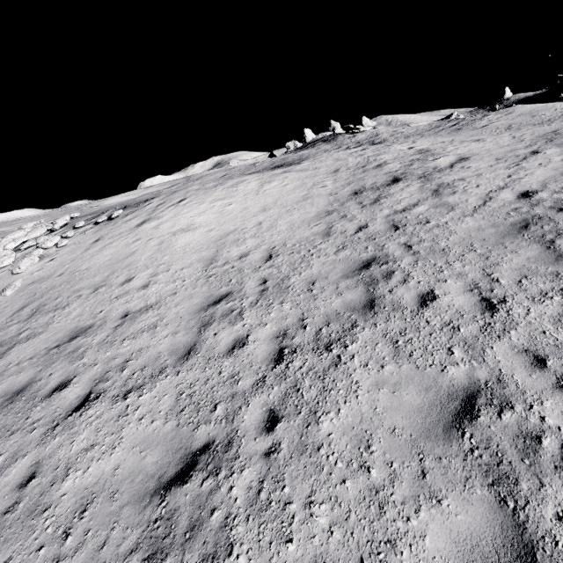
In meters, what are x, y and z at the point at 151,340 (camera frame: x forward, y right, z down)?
(6.88, -3.17, 1.45)

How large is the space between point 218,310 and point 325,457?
4476 millimetres

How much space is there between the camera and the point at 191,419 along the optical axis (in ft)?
15.9

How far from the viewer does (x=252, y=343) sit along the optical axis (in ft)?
19.8

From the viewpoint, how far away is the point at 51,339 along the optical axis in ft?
26.3

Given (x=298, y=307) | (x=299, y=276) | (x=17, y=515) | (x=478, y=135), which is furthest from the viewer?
(x=478, y=135)

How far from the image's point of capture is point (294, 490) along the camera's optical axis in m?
3.58

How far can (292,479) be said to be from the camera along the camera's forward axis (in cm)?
369

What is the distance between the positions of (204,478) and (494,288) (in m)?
6.24

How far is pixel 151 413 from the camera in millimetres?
5137

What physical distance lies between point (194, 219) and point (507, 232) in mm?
11402

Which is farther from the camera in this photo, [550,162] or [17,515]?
[550,162]

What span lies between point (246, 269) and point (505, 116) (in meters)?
30.2

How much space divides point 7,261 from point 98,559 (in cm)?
1563

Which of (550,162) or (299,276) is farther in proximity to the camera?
(550,162)

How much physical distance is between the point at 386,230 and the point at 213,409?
719cm

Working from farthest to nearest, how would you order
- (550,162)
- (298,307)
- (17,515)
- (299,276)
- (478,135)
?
1. (478,135)
2. (550,162)
3. (299,276)
4. (298,307)
5. (17,515)

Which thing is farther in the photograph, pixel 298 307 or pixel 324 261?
pixel 324 261

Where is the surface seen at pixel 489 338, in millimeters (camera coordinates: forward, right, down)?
(4750, 3511, 957)

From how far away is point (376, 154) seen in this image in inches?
778

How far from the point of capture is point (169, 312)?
773 centimetres

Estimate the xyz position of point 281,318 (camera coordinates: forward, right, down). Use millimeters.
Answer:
(6492, -10, 862)

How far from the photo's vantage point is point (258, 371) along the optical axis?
5.36m
